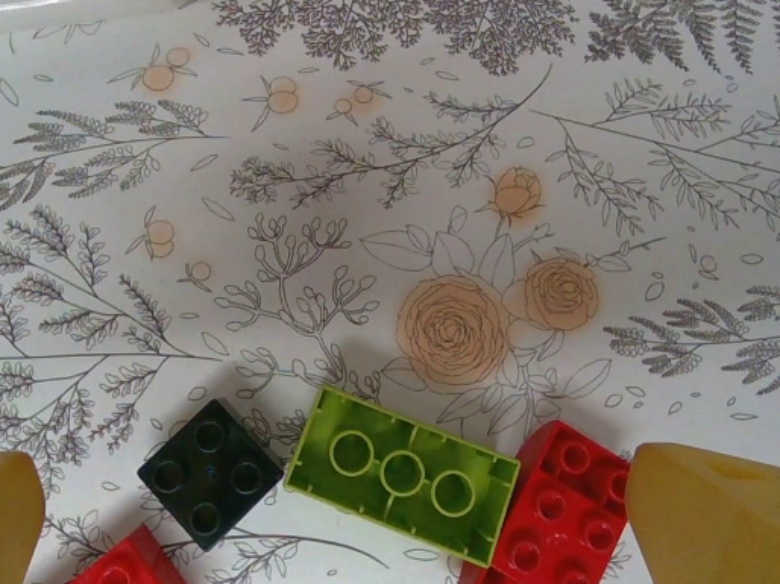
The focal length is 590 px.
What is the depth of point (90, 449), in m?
0.19
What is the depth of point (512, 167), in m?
0.22
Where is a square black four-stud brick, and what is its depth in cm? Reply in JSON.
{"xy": [211, 474], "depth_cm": 17.3}
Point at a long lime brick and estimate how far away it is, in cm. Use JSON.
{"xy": [366, 460], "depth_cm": 17.5}
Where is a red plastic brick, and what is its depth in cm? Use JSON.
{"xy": [565, 519], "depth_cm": 17.4}
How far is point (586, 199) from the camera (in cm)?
21.7
